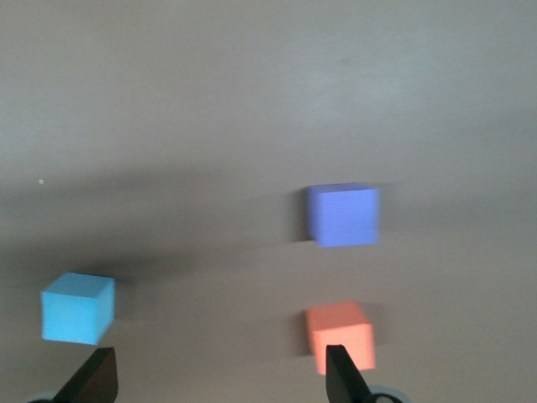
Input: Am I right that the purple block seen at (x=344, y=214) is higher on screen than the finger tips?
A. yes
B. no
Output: A. yes
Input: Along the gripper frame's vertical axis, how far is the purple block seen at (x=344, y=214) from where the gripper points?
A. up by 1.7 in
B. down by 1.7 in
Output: A. up by 1.7 in
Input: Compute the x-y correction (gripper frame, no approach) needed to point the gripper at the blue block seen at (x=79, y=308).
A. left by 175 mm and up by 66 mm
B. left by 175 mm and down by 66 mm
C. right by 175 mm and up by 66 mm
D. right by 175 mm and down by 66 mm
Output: B. left by 175 mm and down by 66 mm
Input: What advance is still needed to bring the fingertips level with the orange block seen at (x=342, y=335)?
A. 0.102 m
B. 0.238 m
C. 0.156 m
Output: B. 0.238 m
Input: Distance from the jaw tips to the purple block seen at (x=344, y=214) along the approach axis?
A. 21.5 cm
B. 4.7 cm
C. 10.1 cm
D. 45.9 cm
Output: A. 21.5 cm
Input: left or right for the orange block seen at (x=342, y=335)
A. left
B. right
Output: B. right
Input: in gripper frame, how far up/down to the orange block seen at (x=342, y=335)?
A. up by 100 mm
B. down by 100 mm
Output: B. down by 100 mm
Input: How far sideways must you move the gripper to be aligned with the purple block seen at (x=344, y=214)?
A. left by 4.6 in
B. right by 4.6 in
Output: B. right by 4.6 in
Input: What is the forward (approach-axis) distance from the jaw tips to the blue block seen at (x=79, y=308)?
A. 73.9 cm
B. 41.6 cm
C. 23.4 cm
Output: C. 23.4 cm
